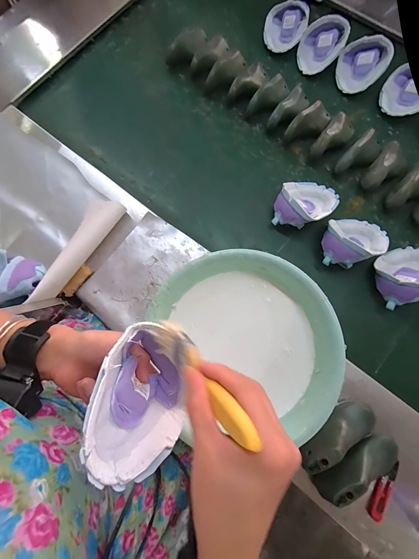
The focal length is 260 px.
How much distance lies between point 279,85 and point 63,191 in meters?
0.579

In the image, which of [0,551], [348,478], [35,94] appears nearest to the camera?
[0,551]

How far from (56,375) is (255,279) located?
0.335m

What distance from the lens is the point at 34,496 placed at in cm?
18.0

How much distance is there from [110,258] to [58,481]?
0.423 meters

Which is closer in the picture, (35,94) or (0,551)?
(0,551)

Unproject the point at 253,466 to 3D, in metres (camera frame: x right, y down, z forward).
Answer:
(0.028, 0.120, 0.167)

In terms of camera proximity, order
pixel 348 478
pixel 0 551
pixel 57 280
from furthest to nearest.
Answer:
pixel 57 280, pixel 348 478, pixel 0 551

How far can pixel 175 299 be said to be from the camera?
45.9 cm

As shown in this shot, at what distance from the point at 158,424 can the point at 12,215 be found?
57.0 cm

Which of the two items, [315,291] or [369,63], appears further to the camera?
[369,63]

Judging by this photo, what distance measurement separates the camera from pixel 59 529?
7.05 inches

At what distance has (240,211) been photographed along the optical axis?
622 millimetres

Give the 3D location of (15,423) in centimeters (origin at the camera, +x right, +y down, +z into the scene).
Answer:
(-16.2, 12.0, 21.7)

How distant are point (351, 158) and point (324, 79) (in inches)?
10.73

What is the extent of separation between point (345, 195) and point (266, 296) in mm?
345

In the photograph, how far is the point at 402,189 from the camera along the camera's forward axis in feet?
1.861

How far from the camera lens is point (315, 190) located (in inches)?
23.73

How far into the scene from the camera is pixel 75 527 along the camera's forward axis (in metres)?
0.194

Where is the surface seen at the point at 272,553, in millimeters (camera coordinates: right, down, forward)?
(223, 970, 922)

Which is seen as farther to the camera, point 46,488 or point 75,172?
point 75,172

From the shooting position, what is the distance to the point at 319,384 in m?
0.414

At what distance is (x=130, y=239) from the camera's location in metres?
0.567
